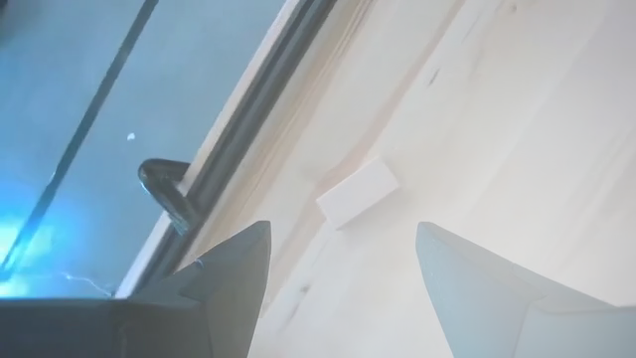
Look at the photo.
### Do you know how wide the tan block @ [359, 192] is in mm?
29

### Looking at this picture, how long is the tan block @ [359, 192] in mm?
62

